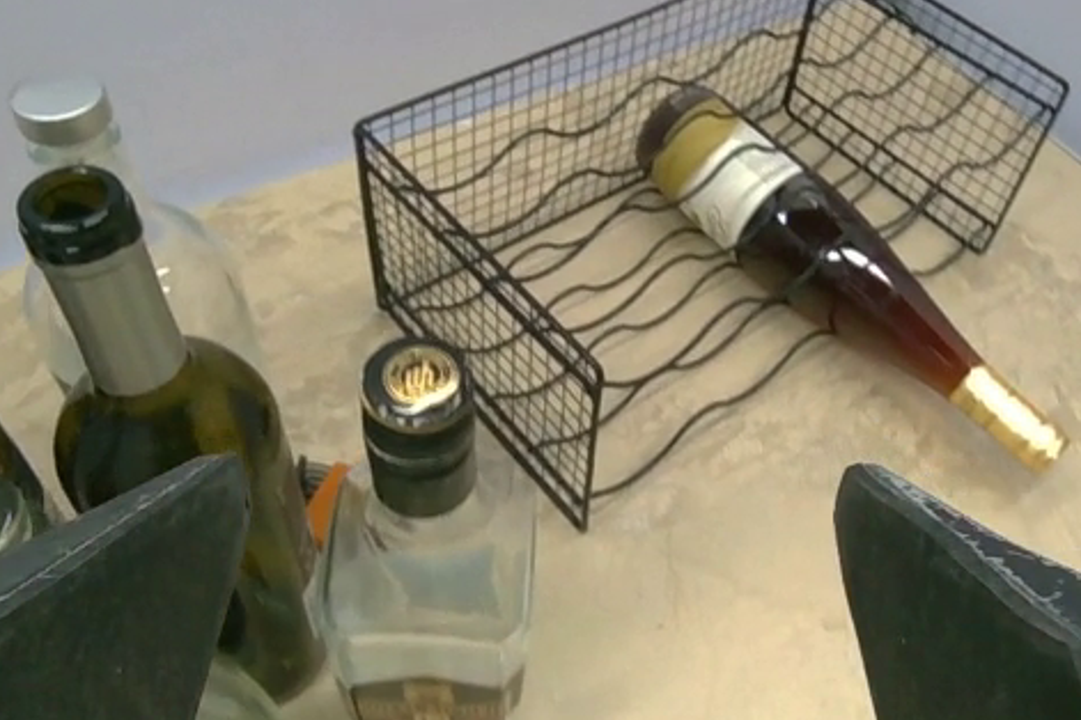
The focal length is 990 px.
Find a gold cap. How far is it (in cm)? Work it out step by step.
Location: (985, 397)
Edges: (965, 380), (1055, 457)
Span in pixels = √((1055 - 965)² + (457 - 380)²) = 118 px
Physical span ≈ 6.3 cm
Depth = focal length · physical span / span in pixels = 990 · 6.3 / 118 = 52.9 cm
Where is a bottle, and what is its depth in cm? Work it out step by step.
Location: (795, 232)
Edges: (650, 118), (1062, 451)
Span in pixels = √((1062 - 650)² + (451 - 118)²) = 530 px
Physical span ≈ 32.0 cm
Depth = focal length · physical span / span in pixels = 990 · 32.0 / 530 = 59.8 cm
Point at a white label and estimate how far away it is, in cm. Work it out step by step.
Location: (749, 168)
Edges: (700, 226), (773, 143)
Span in pixels = √((773 - 700)² + (226 - 143)²) = 111 px
Physical span ≈ 6.9 cm
Depth = focal length · physical span / span in pixels = 990 · 6.9 / 111 = 61.5 cm
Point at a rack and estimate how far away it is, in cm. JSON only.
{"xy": [652, 299], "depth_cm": 64.3}
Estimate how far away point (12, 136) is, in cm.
57.8
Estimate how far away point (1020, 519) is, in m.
0.562
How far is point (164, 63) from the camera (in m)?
0.598
